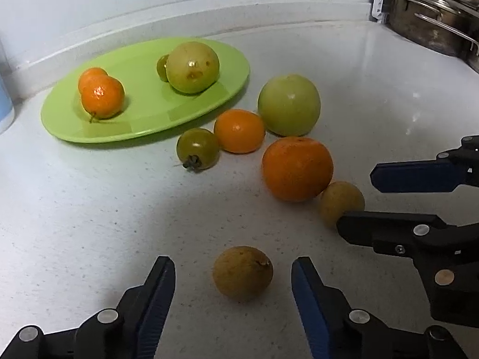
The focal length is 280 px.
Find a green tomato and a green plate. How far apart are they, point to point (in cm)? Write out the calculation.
Green tomato: at (197, 149), depth ≈ 17.9 cm
Green plate: at (144, 127), depth ≈ 20.2 cm
Difference in the image plane ≈ 4.8 cm
Depth difference = 20.2 - 17.9 = 2.3 cm
Total distance = √(difference in the image plane² + depth difference²) = √(4.8² + 2.3²) = 5.3 cm
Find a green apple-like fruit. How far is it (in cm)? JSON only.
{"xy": [289, 104], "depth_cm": 19.3}
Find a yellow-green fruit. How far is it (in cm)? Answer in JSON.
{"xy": [193, 66], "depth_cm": 22.3}
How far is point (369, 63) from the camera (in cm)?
33.3
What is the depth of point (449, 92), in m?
0.296
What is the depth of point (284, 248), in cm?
15.2
